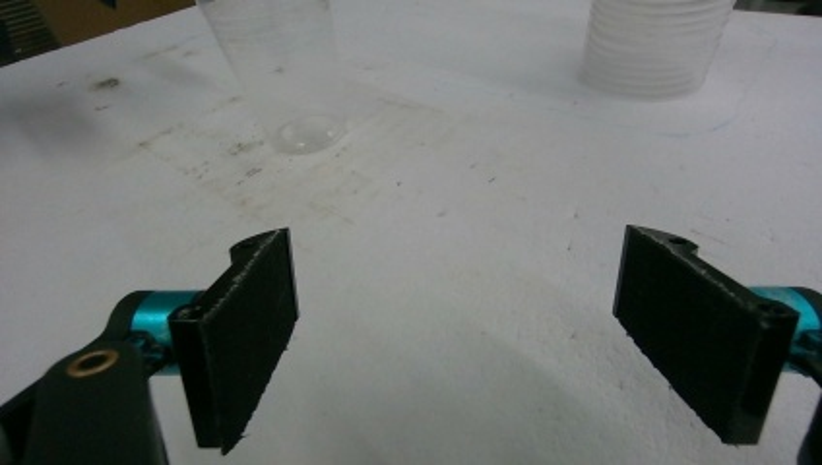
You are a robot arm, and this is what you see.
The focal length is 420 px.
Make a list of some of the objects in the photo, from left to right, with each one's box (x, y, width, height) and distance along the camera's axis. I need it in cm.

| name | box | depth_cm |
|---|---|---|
| clear plastic cup | [198, 0, 147, 153] | 19.2 |
| clear plastic cup | [582, 0, 151, 99] | 22.1 |

